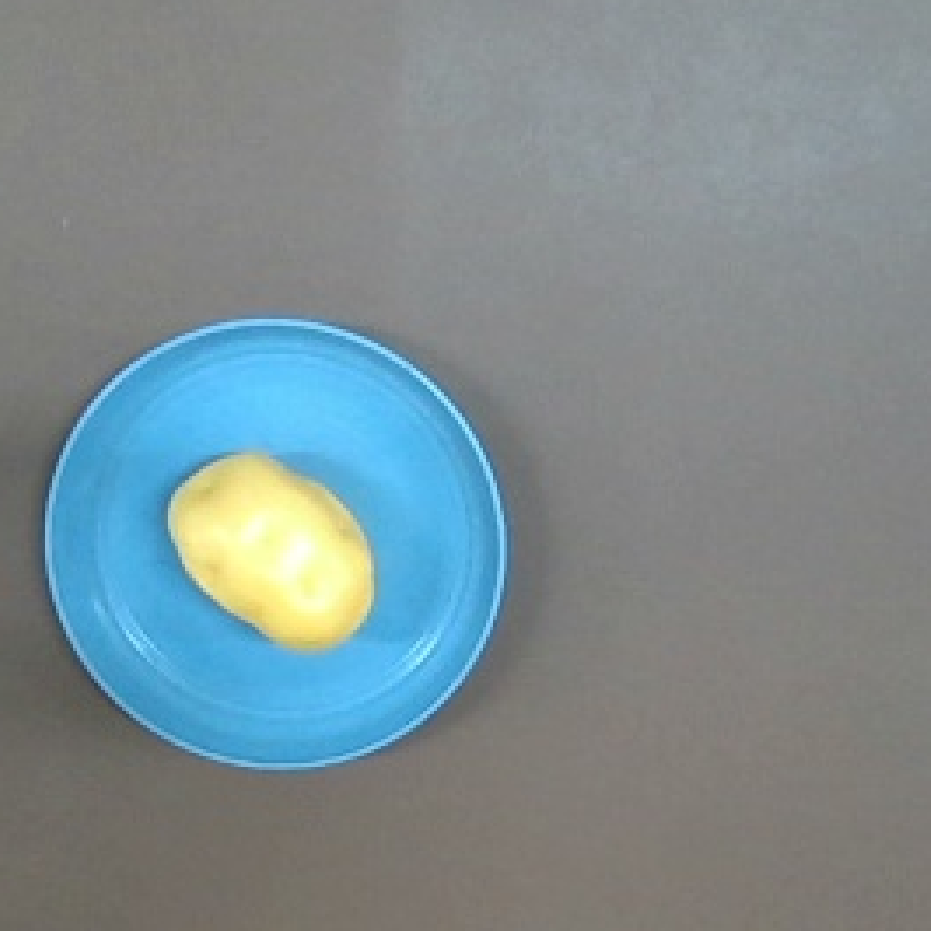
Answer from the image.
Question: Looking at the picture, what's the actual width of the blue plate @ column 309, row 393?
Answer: 196mm

